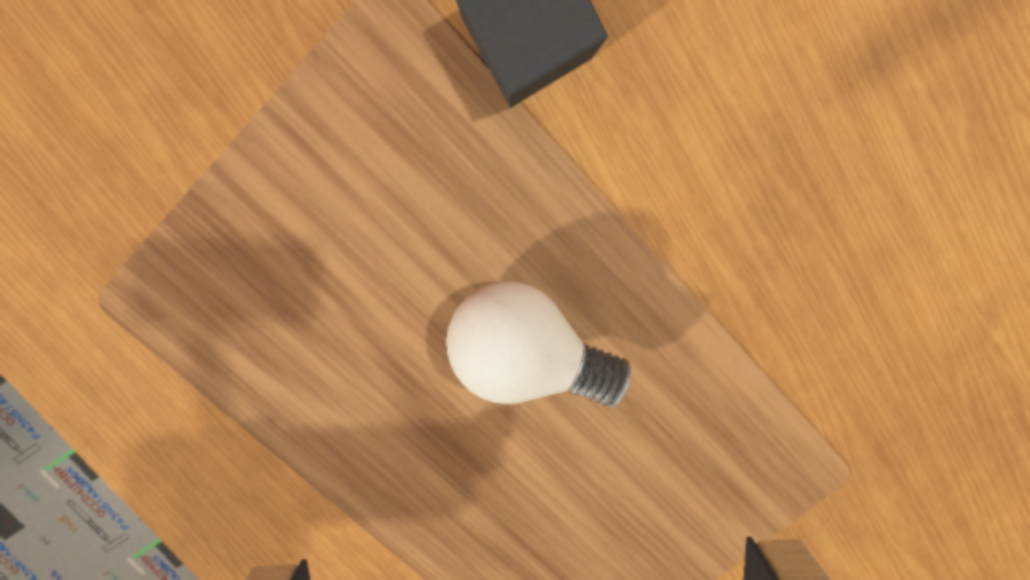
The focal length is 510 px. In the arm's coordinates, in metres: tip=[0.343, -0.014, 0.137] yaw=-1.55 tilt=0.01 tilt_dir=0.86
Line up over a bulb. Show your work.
Bulb: at (527, 350)
Where the gripper would land: (520, 385)
Offset right in the picture ≈ 0.004 m
Offset up in the picture ≈ 0.017 m
Picture right, in the arm's axes = (cos(yaw), sin(yaw)) = (cos(-1.55), sin(-1.55)) = (0.021, -1.000)
Picture up, in the arm's axes = (-sin(yaw), cos(yaw)) = (1.000, 0.021)
Move = offset right × picture right + offset up × picture up = 0.004 × (0.021, -1.000) + 0.017 × (1.000, 0.021) = (0.017, -0.004) m
Target = tip + move = (0.343, -0.014) + (0.017, -0.004) = (0.360, -0.018) m
Length of the move = √(0.017² + (-0.004)²) = 0.017 m
Lined up already (within 0.02 m)? 0.017 < 0.02, so yes
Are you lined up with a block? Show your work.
Block: at (531, 41)
Where the gripper would land: (520, 385)
Offset right in the picture ≈ 0.011 m
Offset up in the picture ≈ 0.142 m
Picture right, in the arm's axes = (cos(yaw), sin(yaw)) = (cos(-1.55), sin(-1.55)) = (0.021, -1.000)
Picture up, in the arm's axes = (-sin(yaw), cos(yaw)) = (1.000, 0.021)
Move = offset right × picture right + offset up × picture up = 0.011 × (0.021, -1.000) + 0.142 × (1.000, 0.021) = (0.142, -0.008) m
Target = tip + move = (0.343, -0.014) + (0.142, -0.008) = (0.485, -0.022) m
Length of the move = √(0.142² + (-0.008)²) = 0.142 m
Lined up (within 0.02 m)? 0.142 ≥ 0.02, so no
